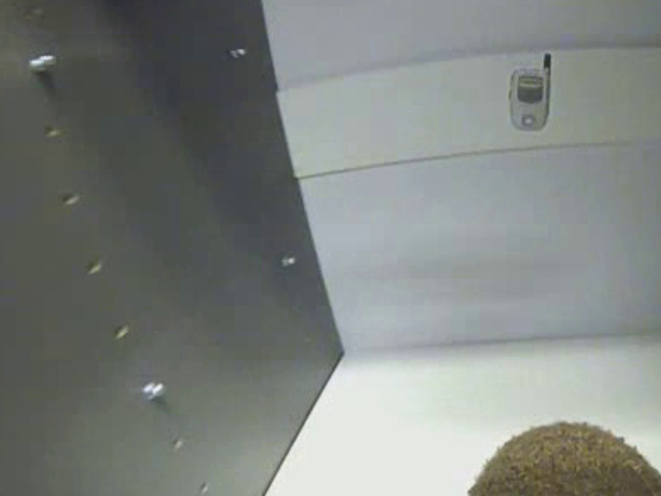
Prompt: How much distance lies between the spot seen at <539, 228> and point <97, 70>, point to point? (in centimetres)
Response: 28.5

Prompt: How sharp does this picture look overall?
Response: Rather soft and low-resolution

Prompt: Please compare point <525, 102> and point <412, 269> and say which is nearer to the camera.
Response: point <525, 102>

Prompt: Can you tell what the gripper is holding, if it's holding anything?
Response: Nothing that can be seen

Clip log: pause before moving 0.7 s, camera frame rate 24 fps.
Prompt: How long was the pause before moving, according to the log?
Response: The pause before moving was 0.7 s.

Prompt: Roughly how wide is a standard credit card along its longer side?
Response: A standard credit card is about 8.6 cm along its longer side.

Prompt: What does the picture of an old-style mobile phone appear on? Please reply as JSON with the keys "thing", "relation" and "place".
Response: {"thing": "picture of a mobile phone", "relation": "on", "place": "pale horizontal strip"}

